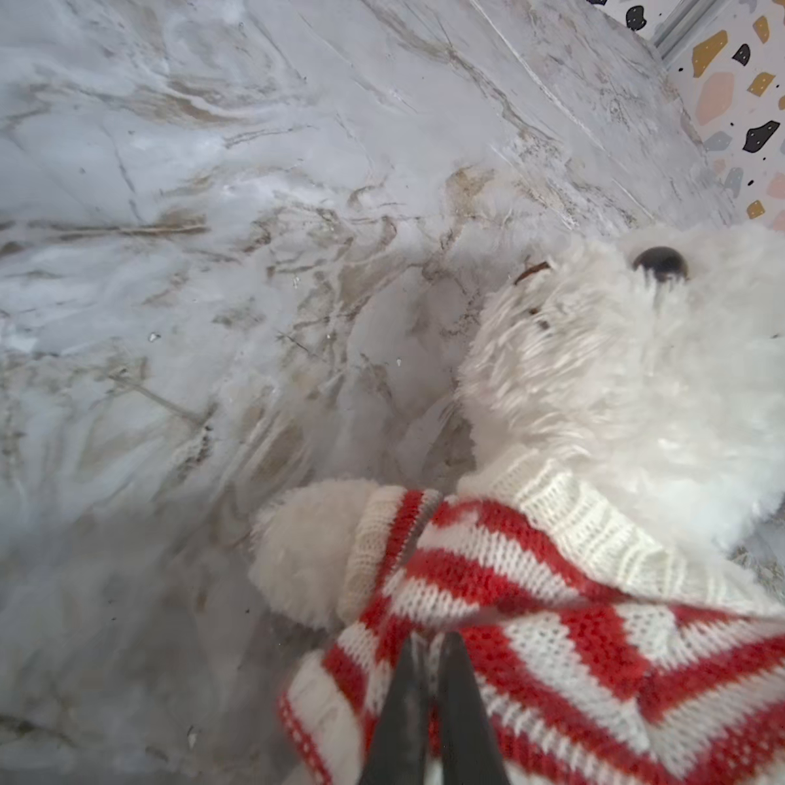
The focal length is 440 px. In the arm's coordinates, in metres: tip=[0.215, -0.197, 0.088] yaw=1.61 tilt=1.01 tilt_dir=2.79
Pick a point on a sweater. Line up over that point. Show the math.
Sweater: pixel (649, 674)
Spot straight below the gripper: (308, 656)
Offset right in the image ≈ 0.040 m
Offset up in the image ≈ -0.002 m
Image right, in the arm's axes = (cos(yaw), sin(yaw)) = (cos(1.61), sin(1.61)) = (-0.039, 0.999)
Image up, in the arm's axes = (-sin(yaw), cos(yaw)) = (-0.999, -0.039)
Move = offset right * image right + offset up * image up = 0.040 * (-0.039, 0.999) + (-0.002) * (-0.999, -0.039) = (0.000, 0.040) m
Target = tip + move = (0.215, -0.197) + (0.000, 0.040) = (0.215, -0.157) m
Length of the move = sqrt(0.000^2 + 0.040^2) = 0.040 m
Lined up already (within 0.02 m)? 0.040 >= 0.02, so no
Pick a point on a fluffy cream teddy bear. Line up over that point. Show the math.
Fluffy cream teddy bear: pixel (667, 355)
Spot straight below the gripper: (308, 656)
Offset right in the image ≈ 0.062 m
Offset up in the image ≈ 0.074 m
Image right, in the arm's axes = (cos(yaw), sin(yaw)) = (cos(1.61), sin(1.61)) = (-0.039, 0.999)
Image up, in the arm's axes = (-sin(yaw), cos(yaw)) = (-0.999, -0.039)
Move = offset right * image right + offset up * image up = 0.062 * (-0.039, 0.999) + 0.074 * (-0.999, -0.039) = (-0.076, 0.059) m
Target = tip + move = (0.215, -0.197) + (-0.076, 0.059) = (0.139, -0.138) m
Length of the move = sqrt((-0.076)^2 + 0.059^2) = 0.096 m
Lined up already (within 0.02 m)? 0.096 >= 0.02, so no
